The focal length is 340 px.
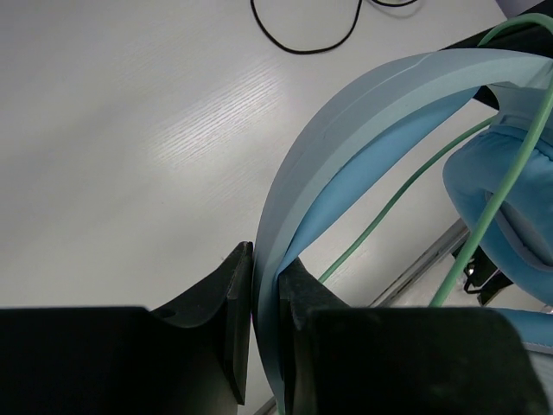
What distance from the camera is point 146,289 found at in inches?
16.68

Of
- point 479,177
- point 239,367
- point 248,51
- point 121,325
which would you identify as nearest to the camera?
point 121,325

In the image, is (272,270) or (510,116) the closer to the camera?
(272,270)

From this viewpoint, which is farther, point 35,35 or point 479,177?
point 35,35

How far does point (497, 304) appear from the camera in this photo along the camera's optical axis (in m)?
0.557

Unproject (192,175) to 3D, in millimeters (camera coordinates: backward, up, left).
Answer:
(-448, 48, 115)

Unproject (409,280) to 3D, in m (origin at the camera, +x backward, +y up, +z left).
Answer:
(-0.517, -0.104, -0.200)

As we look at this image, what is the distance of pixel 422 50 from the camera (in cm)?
55.6

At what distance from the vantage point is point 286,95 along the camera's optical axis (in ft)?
1.610

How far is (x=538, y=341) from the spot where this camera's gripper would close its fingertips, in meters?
0.135

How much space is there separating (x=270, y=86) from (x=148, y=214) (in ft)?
0.807

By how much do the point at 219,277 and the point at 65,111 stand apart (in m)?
0.424

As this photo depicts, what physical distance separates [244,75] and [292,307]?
45.7cm

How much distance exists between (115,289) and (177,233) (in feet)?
0.328

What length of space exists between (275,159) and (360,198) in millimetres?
142

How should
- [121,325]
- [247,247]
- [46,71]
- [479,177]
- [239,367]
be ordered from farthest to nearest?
[46,71] → [479,177] → [247,247] → [239,367] → [121,325]

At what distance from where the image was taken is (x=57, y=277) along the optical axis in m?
0.400

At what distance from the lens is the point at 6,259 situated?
38.8 centimetres

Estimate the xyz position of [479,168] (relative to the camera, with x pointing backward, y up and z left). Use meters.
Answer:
(-0.157, 0.021, -0.094)

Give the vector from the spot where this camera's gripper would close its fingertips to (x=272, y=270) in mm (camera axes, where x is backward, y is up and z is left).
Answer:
(42, -2, -4)

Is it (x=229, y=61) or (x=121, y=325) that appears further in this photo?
(x=229, y=61)

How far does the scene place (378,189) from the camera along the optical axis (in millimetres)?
517

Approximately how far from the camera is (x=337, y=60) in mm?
516

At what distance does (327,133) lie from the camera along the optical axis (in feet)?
0.349

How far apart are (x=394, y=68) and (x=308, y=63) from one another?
1.405 feet

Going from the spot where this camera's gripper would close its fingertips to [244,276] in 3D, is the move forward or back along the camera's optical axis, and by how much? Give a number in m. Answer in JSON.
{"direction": "back", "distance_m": 0.041}

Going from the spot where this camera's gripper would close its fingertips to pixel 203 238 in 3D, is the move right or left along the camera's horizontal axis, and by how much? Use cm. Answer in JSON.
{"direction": "left", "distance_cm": 9.4}
